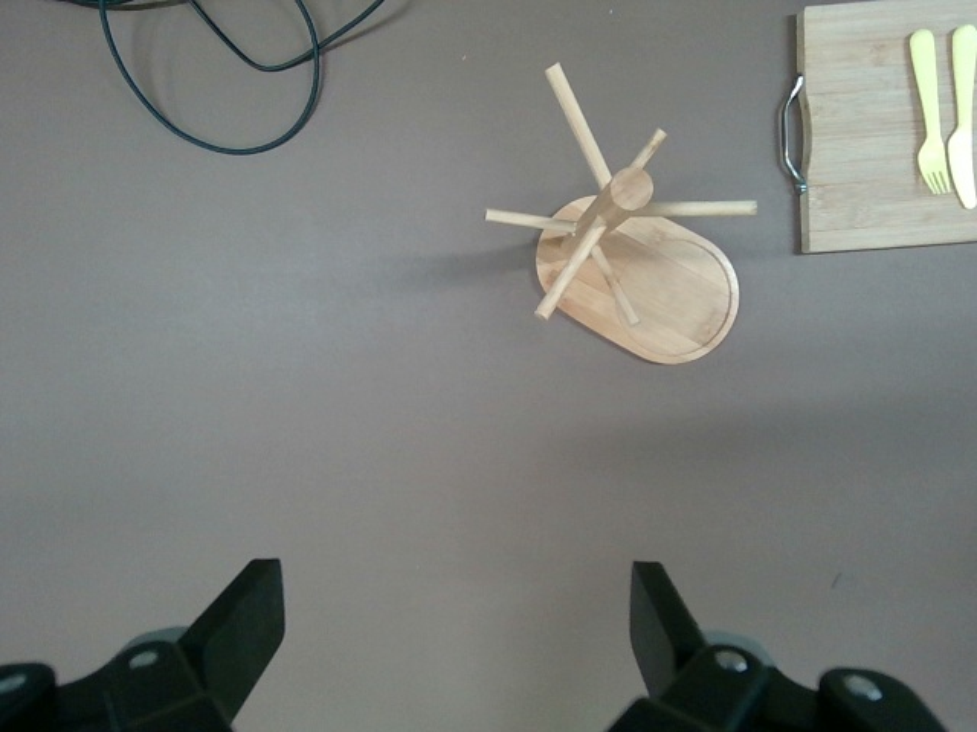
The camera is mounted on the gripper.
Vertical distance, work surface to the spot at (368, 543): 0 millimetres.
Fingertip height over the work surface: 474 millimetres.
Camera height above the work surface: 631 millimetres.
